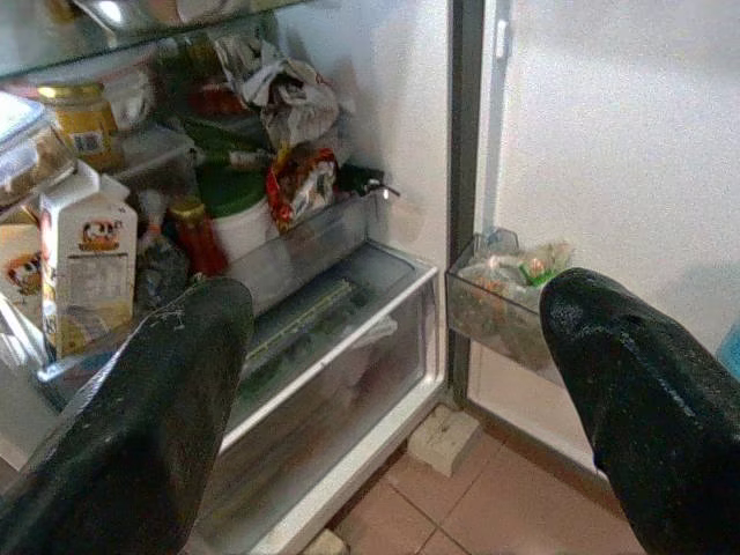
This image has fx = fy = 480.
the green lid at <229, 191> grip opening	3.1 in
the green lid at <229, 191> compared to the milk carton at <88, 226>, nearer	the milk carton
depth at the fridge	17.8 in
